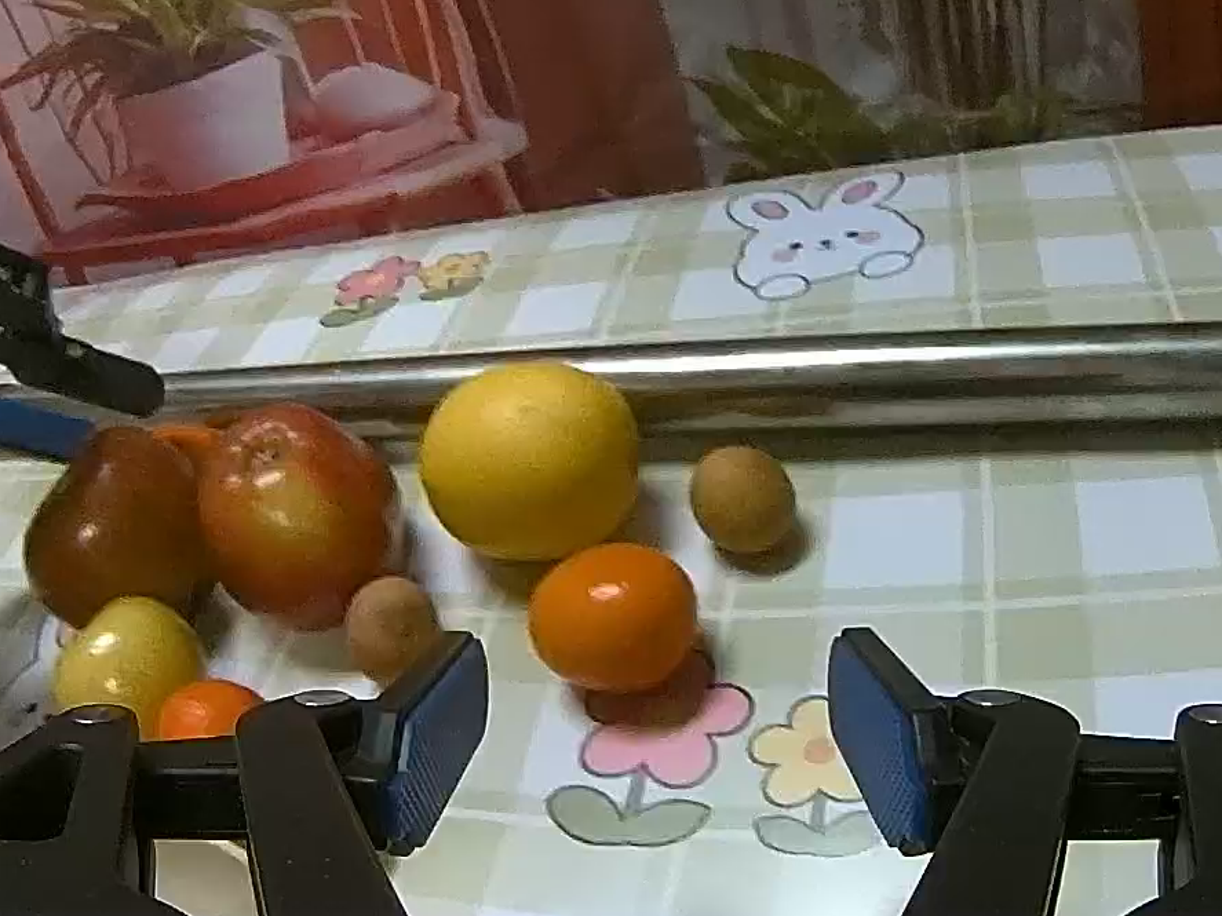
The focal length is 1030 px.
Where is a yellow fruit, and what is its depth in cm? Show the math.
Location: (532, 449)
Edge pixels: (419, 461), (637, 461)
Apparent span = 637 − 419 = 218 px
Real span ≈ 5.9 cm
Distance = focal length × real span ÷ apparent span = 1030 × 5.9 ÷ 218 = 27.9 cm
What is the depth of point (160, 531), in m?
0.28
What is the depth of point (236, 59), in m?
0.62
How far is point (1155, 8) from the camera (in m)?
0.52
